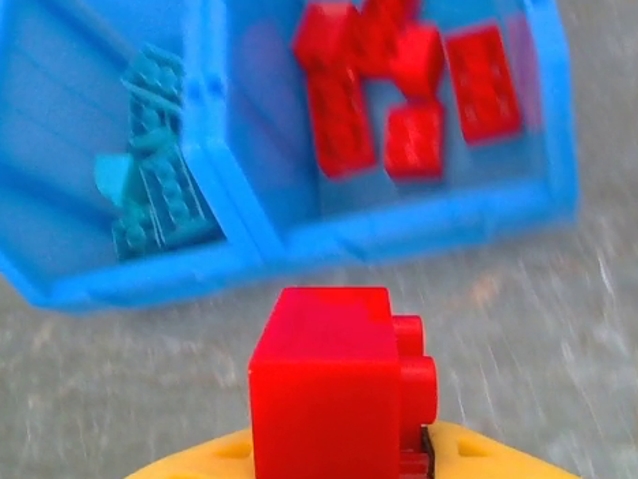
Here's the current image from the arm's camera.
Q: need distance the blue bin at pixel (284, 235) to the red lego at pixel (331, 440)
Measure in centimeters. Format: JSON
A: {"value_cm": 20.4}
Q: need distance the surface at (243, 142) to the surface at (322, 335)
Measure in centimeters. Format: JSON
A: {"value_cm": 18.6}
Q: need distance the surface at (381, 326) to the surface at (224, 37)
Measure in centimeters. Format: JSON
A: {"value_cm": 21.3}
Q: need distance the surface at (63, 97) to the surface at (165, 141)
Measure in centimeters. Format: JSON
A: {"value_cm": 6.9}
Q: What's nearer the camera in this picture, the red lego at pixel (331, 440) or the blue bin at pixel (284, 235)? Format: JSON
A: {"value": "red lego"}
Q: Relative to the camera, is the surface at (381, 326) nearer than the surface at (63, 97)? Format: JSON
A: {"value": true}
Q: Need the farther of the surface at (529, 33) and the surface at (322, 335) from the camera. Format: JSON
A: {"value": "surface at (529, 33)"}
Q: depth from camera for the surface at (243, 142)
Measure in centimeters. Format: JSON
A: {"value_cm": 24.9}
